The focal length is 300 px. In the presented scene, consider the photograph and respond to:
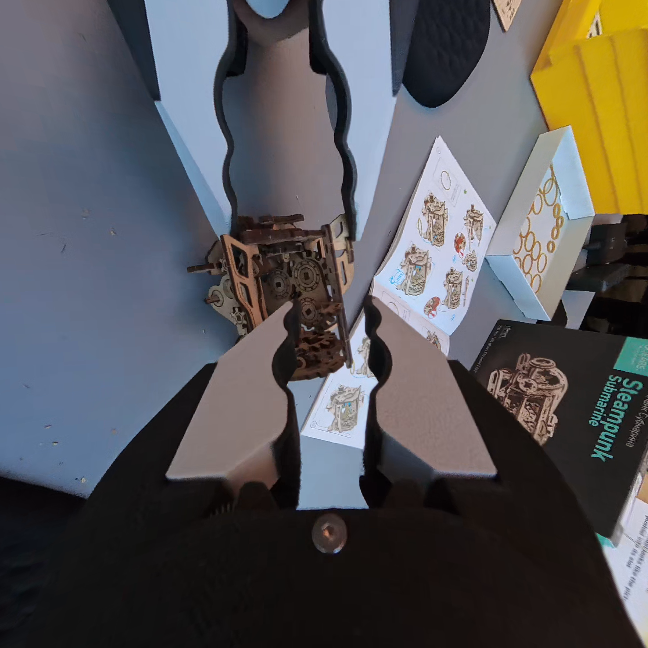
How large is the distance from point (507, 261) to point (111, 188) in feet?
1.23

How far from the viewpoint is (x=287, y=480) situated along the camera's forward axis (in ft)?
0.78

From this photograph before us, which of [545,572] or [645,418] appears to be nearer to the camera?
[545,572]

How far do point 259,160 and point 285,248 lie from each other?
81 mm

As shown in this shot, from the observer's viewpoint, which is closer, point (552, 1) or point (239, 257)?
point (239, 257)

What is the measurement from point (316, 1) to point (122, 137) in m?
0.12

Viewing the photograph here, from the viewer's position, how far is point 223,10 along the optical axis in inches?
3.89

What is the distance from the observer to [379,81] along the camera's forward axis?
11.8 cm

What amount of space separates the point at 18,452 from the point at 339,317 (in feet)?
0.59

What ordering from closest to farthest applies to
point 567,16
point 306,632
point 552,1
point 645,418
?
point 306,632 → point 645,418 → point 567,16 → point 552,1

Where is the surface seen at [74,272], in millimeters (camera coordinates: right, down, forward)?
(-128, -27, 159)

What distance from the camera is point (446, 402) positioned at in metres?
0.08

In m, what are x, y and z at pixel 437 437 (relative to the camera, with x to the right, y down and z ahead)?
(0.027, 0.027, 0.069)

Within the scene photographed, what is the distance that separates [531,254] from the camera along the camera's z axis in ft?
1.37

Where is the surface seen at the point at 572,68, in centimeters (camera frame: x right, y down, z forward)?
(26.6, -27.2, 30.9)

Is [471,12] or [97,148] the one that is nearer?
[97,148]

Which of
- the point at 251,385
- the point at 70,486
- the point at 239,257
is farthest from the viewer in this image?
the point at 70,486

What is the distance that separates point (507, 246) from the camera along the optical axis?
1.101 feet

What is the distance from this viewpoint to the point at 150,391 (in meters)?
0.19

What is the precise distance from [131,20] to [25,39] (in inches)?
3.43

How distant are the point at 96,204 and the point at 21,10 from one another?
0.259ft

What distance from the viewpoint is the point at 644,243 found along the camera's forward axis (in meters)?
1.89

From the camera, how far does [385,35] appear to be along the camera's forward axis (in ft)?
0.36
